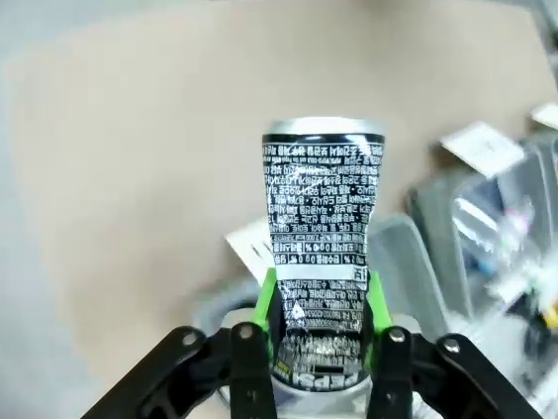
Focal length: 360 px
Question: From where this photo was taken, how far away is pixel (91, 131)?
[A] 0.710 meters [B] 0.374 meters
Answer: B

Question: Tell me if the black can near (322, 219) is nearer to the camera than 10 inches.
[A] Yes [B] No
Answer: A

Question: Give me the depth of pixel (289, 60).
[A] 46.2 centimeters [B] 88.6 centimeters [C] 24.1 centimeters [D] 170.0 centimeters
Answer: A

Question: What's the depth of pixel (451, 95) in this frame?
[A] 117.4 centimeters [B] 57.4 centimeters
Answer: B

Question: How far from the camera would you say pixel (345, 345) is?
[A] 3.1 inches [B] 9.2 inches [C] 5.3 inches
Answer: C

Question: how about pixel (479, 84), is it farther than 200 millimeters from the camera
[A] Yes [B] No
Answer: A

